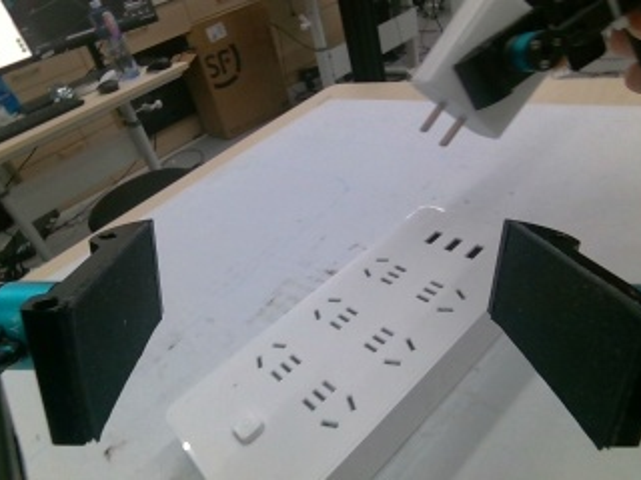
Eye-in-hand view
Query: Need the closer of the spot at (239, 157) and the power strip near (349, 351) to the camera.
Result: the power strip near (349, 351)
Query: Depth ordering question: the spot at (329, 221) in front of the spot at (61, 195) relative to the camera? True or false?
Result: true
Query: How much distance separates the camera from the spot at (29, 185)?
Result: 160.5 centimeters
